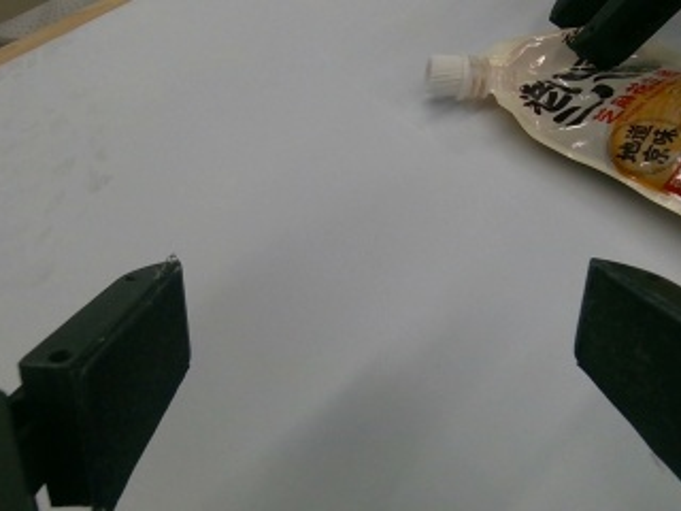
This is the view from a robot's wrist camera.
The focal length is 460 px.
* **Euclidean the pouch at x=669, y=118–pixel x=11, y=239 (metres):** 0.28
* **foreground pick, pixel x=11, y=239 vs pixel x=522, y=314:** pixel x=522, y=314
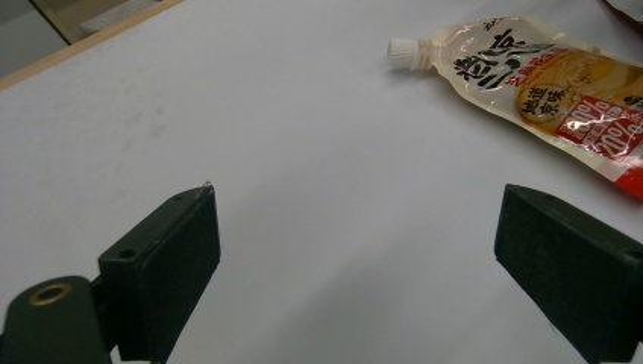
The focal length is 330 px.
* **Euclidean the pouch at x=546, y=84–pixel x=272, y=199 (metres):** 0.16
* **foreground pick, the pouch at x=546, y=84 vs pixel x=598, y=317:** pixel x=598, y=317
